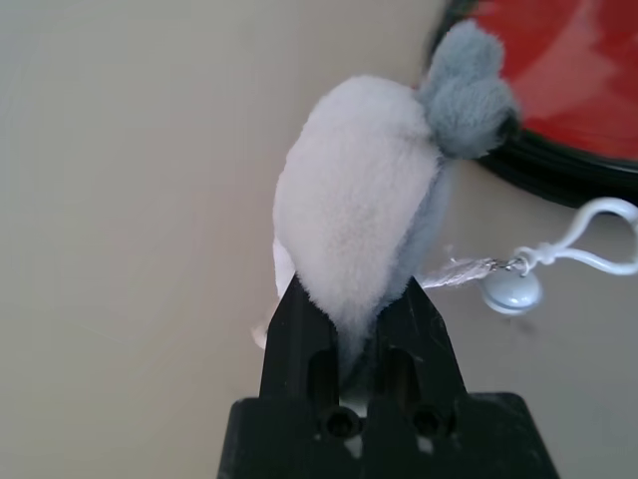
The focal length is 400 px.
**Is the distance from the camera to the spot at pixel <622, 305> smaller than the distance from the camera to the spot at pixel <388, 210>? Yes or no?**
no

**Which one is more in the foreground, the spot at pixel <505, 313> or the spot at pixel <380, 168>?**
the spot at pixel <380, 168>

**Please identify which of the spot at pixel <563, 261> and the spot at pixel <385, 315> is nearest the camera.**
the spot at pixel <385, 315>

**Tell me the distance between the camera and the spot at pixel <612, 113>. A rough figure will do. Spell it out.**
eighteen centimetres

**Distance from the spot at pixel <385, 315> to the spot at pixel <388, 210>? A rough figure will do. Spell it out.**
three centimetres

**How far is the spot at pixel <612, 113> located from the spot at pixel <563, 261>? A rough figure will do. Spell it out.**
eight centimetres

